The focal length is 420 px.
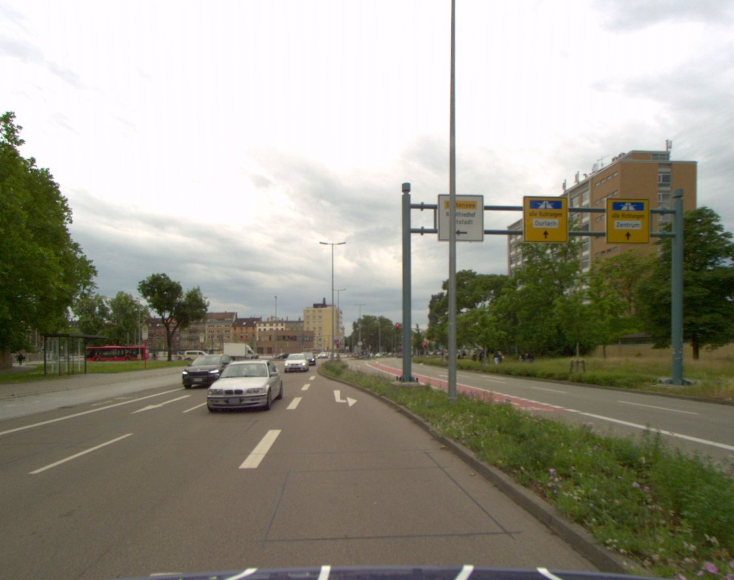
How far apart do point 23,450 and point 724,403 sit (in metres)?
19.2

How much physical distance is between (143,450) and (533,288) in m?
44.6

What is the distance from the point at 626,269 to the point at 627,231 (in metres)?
60.4

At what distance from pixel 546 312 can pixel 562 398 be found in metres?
33.7

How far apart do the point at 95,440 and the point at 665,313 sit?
3519 cm

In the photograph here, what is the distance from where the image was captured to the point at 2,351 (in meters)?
38.1

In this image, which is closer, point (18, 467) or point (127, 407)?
point (18, 467)

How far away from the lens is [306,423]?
9794mm

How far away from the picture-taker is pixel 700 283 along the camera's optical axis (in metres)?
30.3

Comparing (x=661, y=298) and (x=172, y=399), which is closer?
(x=172, y=399)

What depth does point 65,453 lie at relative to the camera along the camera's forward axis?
6.84 m

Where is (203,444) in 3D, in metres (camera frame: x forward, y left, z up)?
(7.54, 3.19, -2.97)

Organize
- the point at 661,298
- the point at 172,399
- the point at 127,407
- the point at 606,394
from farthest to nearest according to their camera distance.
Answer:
the point at 661,298, the point at 606,394, the point at 172,399, the point at 127,407

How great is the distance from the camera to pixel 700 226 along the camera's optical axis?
3203cm

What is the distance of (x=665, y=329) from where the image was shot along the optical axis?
31382 millimetres

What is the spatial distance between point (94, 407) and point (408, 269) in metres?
12.3

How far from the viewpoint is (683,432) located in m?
9.08

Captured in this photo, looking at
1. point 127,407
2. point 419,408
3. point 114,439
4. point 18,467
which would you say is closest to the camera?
point 18,467

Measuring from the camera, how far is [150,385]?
2165cm

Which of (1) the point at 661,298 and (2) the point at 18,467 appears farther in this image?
(1) the point at 661,298

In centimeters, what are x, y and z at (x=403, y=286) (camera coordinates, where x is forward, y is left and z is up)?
(1591, -123, 6)

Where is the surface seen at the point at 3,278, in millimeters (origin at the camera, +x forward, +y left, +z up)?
(20575, 19114, 644)

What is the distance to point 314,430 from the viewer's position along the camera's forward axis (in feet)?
28.7
